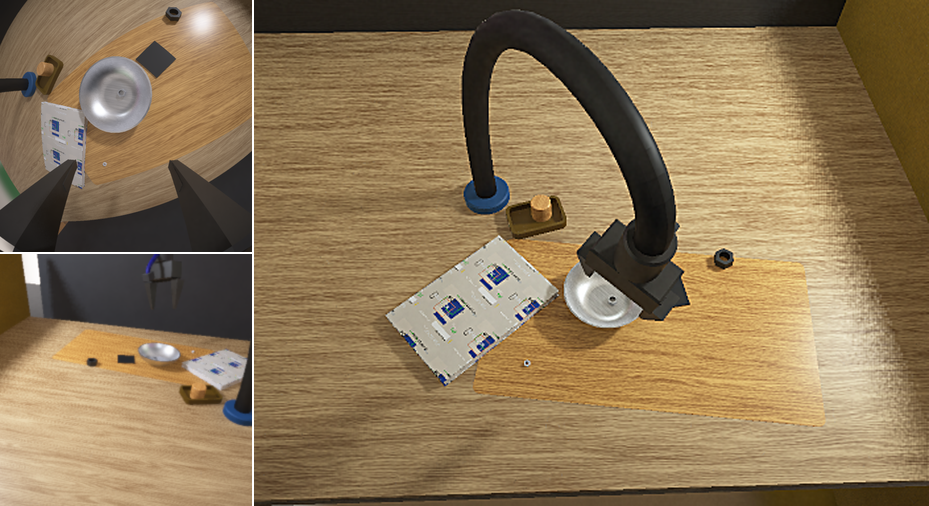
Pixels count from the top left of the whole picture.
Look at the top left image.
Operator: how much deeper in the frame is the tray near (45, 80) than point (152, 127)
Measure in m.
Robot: 0.040 meters
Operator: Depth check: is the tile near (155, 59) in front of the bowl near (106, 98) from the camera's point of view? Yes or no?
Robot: Yes
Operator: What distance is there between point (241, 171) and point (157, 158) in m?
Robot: 0.436 meters
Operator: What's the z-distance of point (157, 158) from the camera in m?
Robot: 0.274 meters
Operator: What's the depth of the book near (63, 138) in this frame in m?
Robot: 0.310 meters
